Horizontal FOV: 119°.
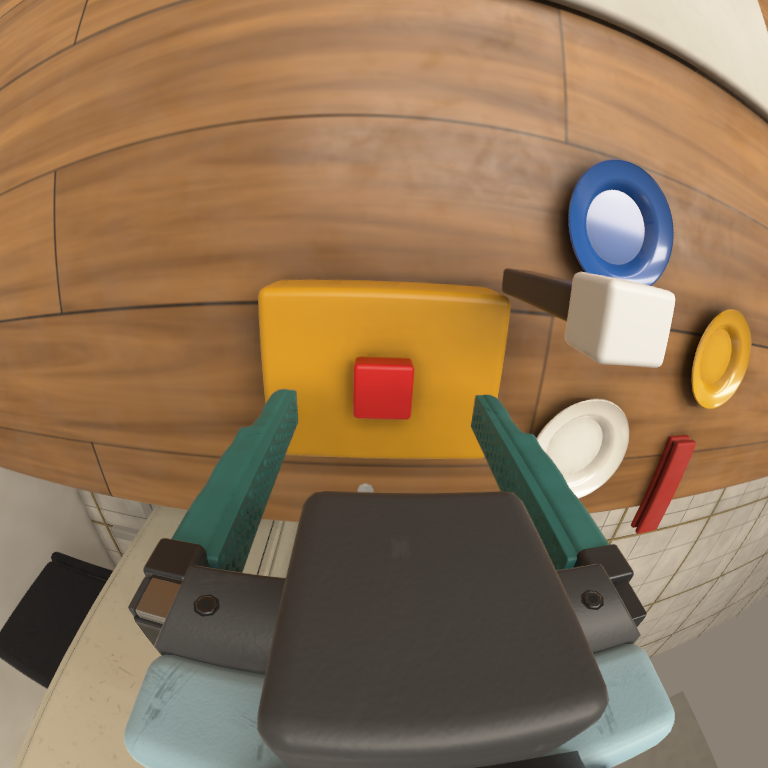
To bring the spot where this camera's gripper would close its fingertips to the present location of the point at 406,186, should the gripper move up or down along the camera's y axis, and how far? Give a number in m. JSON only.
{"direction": "up", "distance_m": 0.150}

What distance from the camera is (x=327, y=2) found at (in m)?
0.172

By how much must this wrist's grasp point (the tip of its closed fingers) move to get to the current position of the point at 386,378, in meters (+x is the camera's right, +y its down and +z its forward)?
(0.001, -0.015, 0.048)

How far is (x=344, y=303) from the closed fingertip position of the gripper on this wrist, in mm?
80

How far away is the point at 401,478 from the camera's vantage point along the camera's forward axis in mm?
325

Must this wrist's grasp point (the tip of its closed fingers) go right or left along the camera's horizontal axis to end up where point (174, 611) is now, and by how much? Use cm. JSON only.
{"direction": "left", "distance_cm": 3.6}

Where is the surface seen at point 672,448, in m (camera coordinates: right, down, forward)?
(0.312, 0.070, 0.311)

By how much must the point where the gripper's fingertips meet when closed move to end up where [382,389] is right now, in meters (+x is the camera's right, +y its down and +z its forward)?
(-0.002, -0.008, 0.050)

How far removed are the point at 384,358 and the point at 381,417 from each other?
3.6cm

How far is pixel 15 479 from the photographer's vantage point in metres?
0.869

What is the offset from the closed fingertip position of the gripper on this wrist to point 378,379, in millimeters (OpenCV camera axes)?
(-4, -14, 48)

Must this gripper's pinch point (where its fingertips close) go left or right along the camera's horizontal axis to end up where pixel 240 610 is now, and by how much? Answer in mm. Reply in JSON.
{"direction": "left", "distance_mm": 24}

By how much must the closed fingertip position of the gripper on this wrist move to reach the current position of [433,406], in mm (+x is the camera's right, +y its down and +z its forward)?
(32, 3, 75)

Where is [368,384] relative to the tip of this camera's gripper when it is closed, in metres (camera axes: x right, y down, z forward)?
(-0.010, -0.011, 0.049)

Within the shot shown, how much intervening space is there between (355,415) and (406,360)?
46 millimetres

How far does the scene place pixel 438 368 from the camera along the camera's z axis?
0.233m

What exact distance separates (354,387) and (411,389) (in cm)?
3.4

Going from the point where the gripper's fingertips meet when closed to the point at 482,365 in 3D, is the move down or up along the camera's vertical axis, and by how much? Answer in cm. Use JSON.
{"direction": "up", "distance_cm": 2.3}

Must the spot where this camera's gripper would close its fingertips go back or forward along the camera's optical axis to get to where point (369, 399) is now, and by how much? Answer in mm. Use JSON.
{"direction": "forward", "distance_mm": 53}

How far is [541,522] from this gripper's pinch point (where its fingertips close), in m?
0.092
